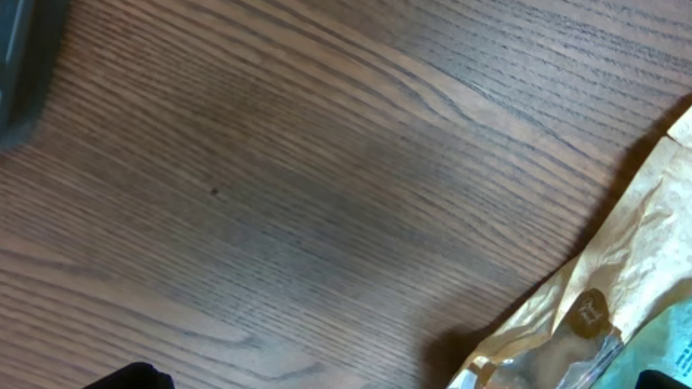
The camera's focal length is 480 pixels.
Estimate the true distance between the surface at (x=162, y=367) and the surface at (x=283, y=28). [m] Just the number.
0.189

what is distance of the surface at (x=387, y=110) to the camera
[m] Just the number.
0.225

What's the depth of the surface at (x=163, y=188) in this frame? [m] Just the number.
0.243

Can you tell how far the surface at (x=46, y=17) is from the camera? [m] Just the number.
0.221

Ranking the surface at (x=313, y=346) and the surface at (x=283, y=28) by distance from the camera, which comes out farther?
surface at (x=313, y=346)

Estimate the camera's range to the surface at (x=162, y=367). [m] Just the number.
0.268

